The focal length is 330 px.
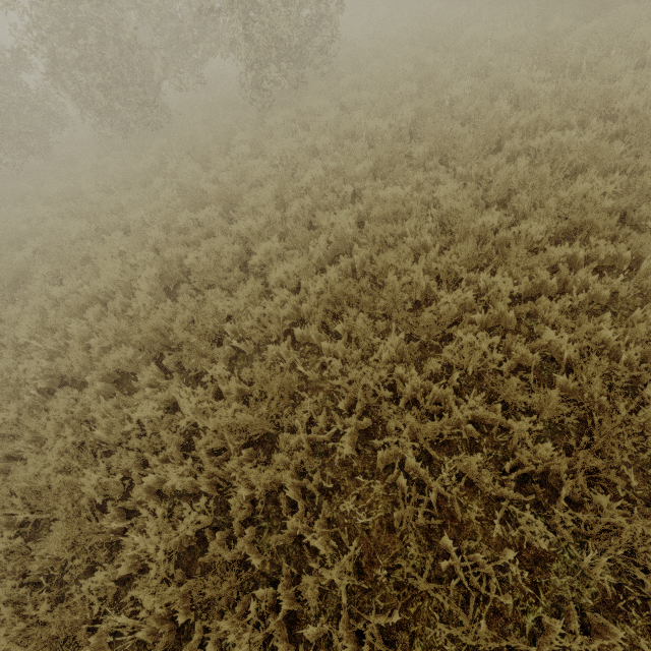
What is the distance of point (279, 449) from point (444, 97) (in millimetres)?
8876

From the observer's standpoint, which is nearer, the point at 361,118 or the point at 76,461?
the point at 76,461

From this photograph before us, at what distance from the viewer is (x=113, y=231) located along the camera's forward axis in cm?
818

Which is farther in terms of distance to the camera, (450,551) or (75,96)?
(75,96)

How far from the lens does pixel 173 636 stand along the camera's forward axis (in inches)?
122

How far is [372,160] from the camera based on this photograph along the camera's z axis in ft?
21.8

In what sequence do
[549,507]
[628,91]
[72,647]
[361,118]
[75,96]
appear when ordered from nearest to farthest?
[549,507]
[72,647]
[628,91]
[361,118]
[75,96]

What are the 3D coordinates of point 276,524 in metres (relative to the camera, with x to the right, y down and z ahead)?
(-0.53, 2.13, 3.48)

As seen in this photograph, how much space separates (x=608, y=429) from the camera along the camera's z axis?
2.97 metres

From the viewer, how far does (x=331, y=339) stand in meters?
4.77

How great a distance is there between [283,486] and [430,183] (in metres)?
5.26

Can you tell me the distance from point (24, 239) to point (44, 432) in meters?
7.34

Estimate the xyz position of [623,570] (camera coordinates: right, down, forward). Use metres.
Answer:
(2.44, 2.00, 2.67)

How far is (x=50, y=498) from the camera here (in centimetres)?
402

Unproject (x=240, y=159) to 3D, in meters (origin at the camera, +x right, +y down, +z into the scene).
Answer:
(-2.21, -4.33, 8.48)

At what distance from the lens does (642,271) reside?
3.99 meters

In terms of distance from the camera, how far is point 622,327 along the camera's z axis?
3709 mm

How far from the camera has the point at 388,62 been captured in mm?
10125

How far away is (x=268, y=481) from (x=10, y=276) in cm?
796

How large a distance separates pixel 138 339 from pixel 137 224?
455 centimetres

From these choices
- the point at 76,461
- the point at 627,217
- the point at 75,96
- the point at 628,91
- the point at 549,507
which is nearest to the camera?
the point at 549,507

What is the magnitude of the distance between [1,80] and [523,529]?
60.3 ft

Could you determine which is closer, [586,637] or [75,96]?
[586,637]
